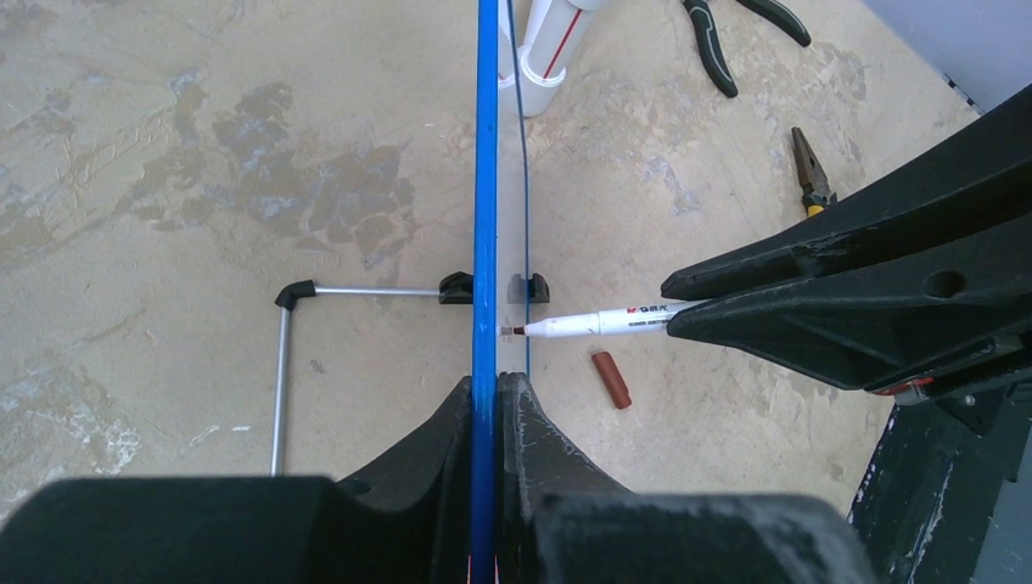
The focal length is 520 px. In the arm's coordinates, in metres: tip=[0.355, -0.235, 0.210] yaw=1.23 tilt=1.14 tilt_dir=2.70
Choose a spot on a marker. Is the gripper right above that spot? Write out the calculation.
Marker: at (635, 319)
Spot straight below the gripper: (438, 420)
Offset right in the image ≈ 0.057 m
Offset up in the image ≈ 0.028 m
Image right, in the arm's axes = (cos(yaw), sin(yaw)) = (cos(1.23), sin(1.23)) = (0.334, 0.942)
Image up, in the arm's axes = (-sin(yaw), cos(yaw)) = (-0.942, 0.334)
Move = offset right × image right + offset up × image up = 0.057 × (0.334, 0.942) + 0.028 × (-0.942, 0.334) = (-0.007, 0.063) m
Target = tip + move = (0.355, -0.235) + (-0.007, 0.063) = (0.348, -0.172) m
Distance to move = √((-0.007)² + 0.063²) = 0.063 m
Lined up (within 0.02 m)? 0.063 ≥ 0.02, so no
